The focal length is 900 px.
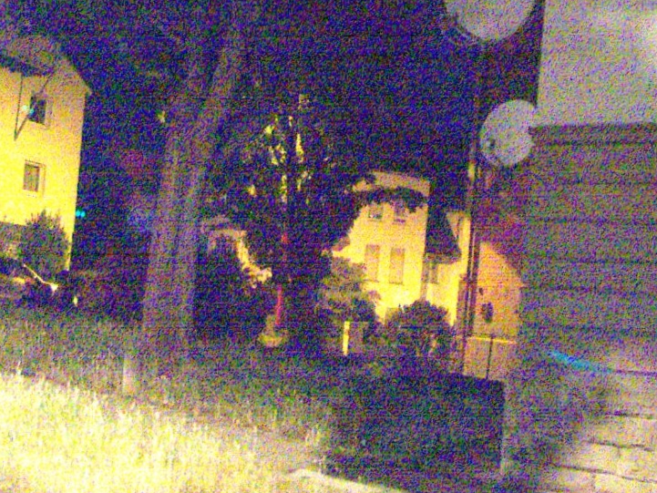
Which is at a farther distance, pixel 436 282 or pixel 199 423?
pixel 436 282

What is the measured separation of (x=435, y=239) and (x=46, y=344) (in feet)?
107

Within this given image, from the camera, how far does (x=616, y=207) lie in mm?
7443

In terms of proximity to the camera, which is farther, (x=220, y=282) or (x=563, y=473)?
(x=220, y=282)

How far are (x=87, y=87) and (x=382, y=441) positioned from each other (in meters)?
32.5

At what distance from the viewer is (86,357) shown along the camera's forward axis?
11.3m

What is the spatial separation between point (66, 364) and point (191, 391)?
5.57 feet

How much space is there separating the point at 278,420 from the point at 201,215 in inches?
160

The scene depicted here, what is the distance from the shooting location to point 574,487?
731 cm

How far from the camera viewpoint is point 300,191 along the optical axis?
24893 millimetres

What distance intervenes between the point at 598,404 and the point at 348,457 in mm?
2227

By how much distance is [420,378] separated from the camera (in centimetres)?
1440

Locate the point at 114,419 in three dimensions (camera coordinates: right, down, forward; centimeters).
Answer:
(-207, 160, 845)

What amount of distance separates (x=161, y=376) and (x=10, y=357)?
1963 mm

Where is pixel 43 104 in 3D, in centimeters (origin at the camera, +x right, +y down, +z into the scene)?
(-1252, -600, 3888)

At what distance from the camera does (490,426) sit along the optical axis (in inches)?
432

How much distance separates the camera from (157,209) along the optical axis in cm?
1227

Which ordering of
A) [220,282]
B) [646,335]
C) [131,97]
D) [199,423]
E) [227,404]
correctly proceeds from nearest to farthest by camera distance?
[646,335], [199,423], [227,404], [220,282], [131,97]

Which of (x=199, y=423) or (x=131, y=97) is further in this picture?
(x=131, y=97)

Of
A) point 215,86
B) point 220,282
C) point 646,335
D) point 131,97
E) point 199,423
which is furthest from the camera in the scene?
point 131,97

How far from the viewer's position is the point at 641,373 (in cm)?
727

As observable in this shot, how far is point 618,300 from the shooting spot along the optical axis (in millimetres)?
7365

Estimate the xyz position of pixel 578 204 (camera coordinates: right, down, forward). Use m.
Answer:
(2.03, -0.33, 7.59)
